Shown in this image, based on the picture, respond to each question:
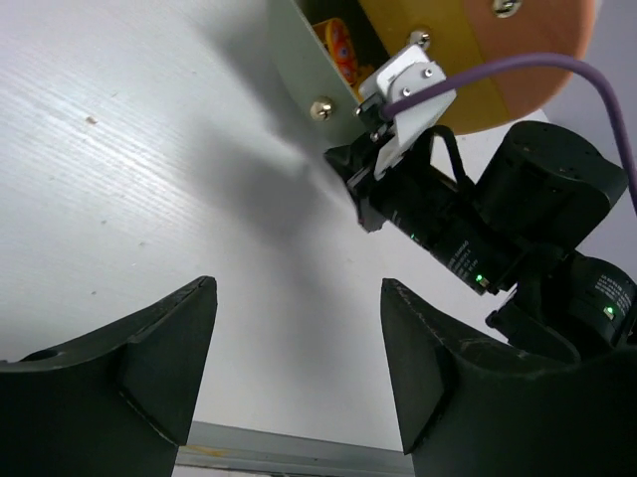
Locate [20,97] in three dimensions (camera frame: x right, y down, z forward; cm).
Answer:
(-20.7, -10.3, 27.5)

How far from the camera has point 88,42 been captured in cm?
29.9

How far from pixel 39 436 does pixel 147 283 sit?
29.1 centimetres

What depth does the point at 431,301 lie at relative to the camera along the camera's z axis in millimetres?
577

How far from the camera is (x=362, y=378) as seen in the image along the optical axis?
495 mm

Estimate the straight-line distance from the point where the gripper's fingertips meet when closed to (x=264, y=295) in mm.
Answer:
260

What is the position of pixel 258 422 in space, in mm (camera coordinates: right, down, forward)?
(-55, 187, 403)

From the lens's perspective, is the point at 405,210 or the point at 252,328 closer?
the point at 405,210

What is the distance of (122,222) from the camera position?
1.046ft

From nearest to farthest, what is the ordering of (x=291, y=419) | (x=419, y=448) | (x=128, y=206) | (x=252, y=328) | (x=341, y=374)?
(x=419, y=448)
(x=128, y=206)
(x=252, y=328)
(x=291, y=419)
(x=341, y=374)

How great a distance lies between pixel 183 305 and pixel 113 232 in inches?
9.36

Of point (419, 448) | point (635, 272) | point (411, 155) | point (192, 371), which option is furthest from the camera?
point (635, 272)

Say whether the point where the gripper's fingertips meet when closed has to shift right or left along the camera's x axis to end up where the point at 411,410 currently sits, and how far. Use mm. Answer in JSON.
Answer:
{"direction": "right", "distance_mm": 32}

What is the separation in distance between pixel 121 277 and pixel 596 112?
0.903 meters

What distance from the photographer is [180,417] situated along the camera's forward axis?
0.112 meters

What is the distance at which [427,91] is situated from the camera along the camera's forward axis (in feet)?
0.757

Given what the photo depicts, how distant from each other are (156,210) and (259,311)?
14.3cm

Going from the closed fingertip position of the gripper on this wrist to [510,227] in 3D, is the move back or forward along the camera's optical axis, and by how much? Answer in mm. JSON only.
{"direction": "forward", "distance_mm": 98}

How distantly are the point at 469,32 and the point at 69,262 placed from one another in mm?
364

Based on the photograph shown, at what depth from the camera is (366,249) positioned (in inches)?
19.36

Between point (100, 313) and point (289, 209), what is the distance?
0.668ft

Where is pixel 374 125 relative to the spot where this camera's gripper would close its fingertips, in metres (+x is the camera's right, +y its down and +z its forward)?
(0.047, -0.094, 0.109)

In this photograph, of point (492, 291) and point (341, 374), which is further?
point (341, 374)

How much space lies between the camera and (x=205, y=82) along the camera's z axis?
0.358 meters

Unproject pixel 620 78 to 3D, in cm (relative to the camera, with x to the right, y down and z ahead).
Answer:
(54.4, -28.9, 67.9)

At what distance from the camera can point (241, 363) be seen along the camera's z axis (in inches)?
15.32

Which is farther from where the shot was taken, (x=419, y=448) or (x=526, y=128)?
(x=526, y=128)
